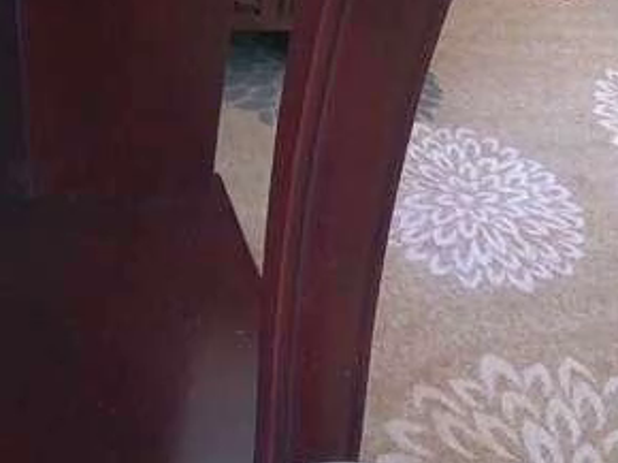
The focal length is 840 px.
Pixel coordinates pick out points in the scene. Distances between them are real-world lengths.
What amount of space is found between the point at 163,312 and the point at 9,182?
0.20 metres

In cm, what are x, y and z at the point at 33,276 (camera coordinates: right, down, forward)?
(-24.1, 4.1, 76.4)

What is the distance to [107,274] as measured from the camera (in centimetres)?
78.6

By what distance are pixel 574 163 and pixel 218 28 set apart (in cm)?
59.6

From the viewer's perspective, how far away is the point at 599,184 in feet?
3.76

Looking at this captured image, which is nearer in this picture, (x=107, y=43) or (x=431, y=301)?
(x=107, y=43)

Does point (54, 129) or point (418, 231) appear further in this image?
point (418, 231)

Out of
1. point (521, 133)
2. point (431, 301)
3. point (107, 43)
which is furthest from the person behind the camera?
point (521, 133)

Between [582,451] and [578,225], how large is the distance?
1.195 feet

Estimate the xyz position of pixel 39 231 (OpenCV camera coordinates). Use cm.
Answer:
(-24.7, 0.2, 80.5)

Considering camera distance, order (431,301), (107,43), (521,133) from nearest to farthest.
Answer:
(107,43)
(431,301)
(521,133)

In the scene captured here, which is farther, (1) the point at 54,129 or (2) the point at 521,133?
(2) the point at 521,133

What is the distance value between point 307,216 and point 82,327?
0.35m

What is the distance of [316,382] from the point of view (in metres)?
0.52

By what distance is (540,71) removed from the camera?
4.439 feet

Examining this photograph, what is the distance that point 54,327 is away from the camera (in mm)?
730

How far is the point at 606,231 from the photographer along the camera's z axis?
1.07m

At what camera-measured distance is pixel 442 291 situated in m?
0.92

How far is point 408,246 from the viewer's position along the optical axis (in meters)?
0.97

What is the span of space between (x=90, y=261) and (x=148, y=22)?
0.22 metres

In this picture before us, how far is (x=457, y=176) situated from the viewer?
3.578 feet

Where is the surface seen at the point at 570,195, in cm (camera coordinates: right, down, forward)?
(35.6, -5.0, 111.3)

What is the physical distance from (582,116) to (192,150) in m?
0.68
